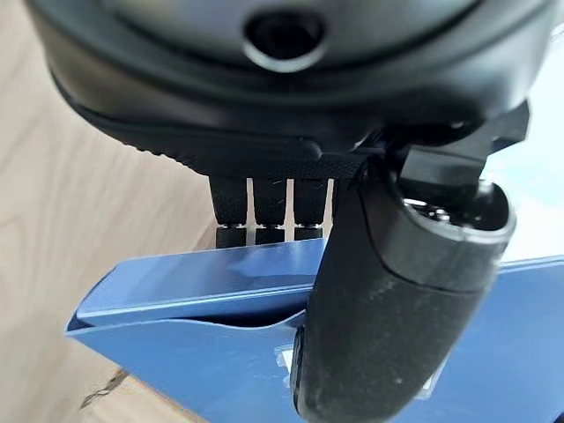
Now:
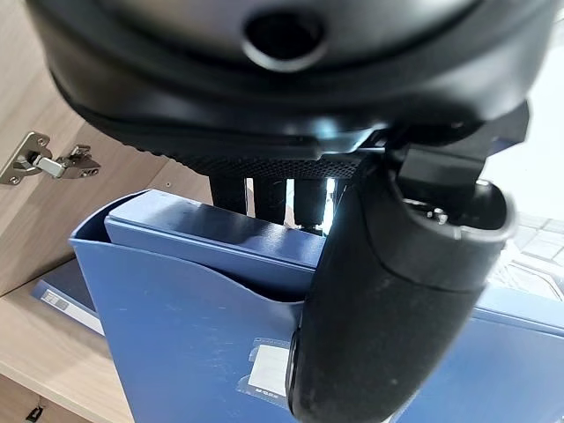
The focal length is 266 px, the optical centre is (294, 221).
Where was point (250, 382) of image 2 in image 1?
hidden
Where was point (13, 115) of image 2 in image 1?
hidden
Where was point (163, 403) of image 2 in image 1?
hidden
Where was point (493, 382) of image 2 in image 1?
out of view
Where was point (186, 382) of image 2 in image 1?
hidden
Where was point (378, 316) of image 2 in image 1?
on the gripper
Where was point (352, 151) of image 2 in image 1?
on the gripper
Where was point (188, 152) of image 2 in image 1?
on the gripper
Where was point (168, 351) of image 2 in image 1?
hidden
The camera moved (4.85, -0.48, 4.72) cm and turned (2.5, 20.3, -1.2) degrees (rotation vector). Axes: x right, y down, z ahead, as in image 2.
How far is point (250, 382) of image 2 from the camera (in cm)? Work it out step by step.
In image 1: hidden, so can't triangulate
Depth ≈ 13.3 cm
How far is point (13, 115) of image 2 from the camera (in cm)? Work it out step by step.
In image 1: hidden, so can't triangulate
Depth ≈ 20.5 cm
